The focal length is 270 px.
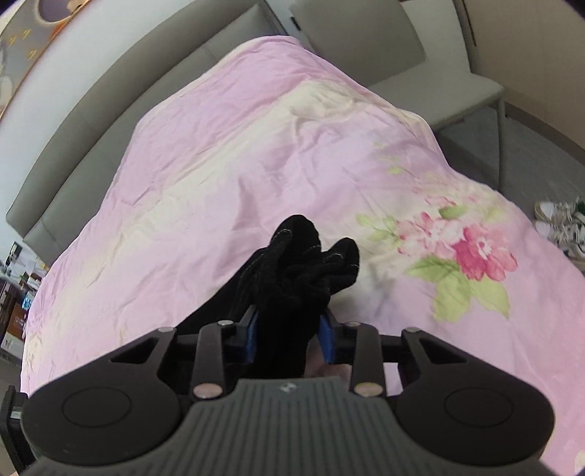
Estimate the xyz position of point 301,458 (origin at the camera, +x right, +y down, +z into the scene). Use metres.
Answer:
(0.002, 0.037, 0.037)

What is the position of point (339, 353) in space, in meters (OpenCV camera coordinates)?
(0.017, 0.038, 0.093)

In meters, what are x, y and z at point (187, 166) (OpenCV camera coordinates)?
(-0.280, -0.217, 0.673)

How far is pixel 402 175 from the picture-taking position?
0.331 metres

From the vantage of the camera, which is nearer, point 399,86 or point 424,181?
point 424,181

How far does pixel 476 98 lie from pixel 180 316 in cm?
88.7

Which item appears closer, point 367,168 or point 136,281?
point 367,168

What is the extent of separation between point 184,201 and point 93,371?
58.3 cm

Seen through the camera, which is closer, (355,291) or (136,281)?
(355,291)

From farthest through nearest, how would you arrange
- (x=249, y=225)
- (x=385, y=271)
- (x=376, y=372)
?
(x=249, y=225), (x=385, y=271), (x=376, y=372)

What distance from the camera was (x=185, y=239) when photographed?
490mm

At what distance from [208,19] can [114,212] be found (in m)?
0.872

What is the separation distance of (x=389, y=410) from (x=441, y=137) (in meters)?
1.396

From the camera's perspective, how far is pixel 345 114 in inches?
20.08

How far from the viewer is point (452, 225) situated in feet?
0.840

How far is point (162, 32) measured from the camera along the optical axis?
783 mm

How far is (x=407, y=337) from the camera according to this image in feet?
0.274

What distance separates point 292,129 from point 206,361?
1.657 feet

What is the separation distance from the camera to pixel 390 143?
0.381m

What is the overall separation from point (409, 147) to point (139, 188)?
783 millimetres

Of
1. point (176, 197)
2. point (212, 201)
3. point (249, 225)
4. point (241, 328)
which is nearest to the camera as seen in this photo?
point (241, 328)

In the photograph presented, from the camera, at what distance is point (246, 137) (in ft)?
1.900

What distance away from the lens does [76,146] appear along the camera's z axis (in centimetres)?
95.5
